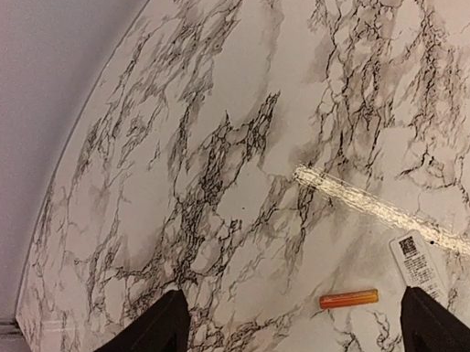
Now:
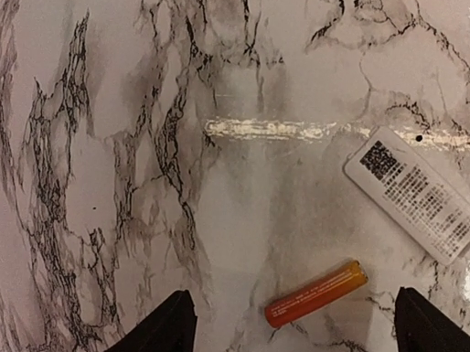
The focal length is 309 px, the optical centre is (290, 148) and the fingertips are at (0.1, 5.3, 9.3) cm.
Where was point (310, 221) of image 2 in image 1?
[363, 262]
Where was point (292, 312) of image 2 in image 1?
[333, 302]
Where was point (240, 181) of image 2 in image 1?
[337, 229]
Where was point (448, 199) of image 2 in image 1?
[433, 277]
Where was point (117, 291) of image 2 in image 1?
[232, 259]
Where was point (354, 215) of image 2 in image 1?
[385, 267]
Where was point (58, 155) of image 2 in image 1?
[228, 167]
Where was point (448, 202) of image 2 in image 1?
[432, 278]
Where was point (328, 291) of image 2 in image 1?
[356, 299]
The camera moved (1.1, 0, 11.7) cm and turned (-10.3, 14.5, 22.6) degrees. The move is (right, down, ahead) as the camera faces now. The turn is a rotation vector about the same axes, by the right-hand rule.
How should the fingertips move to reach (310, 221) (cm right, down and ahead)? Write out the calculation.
In image 1: (363, 262)
Lens distortion: too large to triangulate
Depth ≈ 11.8 cm
Right of the camera = (x − centre x) × depth ÷ focal length = (310 − 290) × 11.8 ÷ 309 = 0.8 cm
Down from the camera = (y − centre y) × depth ÷ focal length = (221 − 148) × 11.8 ÷ 309 = 2.8 cm
Offset = (right, down, depth) − fingertips = (0.8, 2.8, 11.8) − (0.1, 5.3, 9.3) = (0.7, -2.5, 2.5) cm
Would the fingertips close on that exact spot? no
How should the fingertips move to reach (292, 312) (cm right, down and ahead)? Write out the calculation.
In image 1: (333, 302)
Lens distortion: large, but it has little effect on this depth
With the camera's turn undone = (333, 302) rotated by (10.3, -14.5, -22.6) degrees = (297, 225)
Shift in y = 225 − 312 = -87 px
Pixels from centre = 225 − 148 = 77 px
Depth = (focal length × move down − pixels from centre × move ahead) ÷ shift = (309 × 0 − 77 × 11.7) ÷ (-87) = (0 − 900.9) ÷ (-87) = -900.9 ÷ (-87) = 10.4 cm
Right of the camera ≈ 0.0 cm
Down from the camera ≈ 6.1 cm
Offset = (right, down, depth) − fingertips = (0.0, 6.1, 10.4) − (0.1, 5.3, 9.3) = (-0.1, 0.8, 1.1) cm
Would the fingertips close on that exact spot? maybe
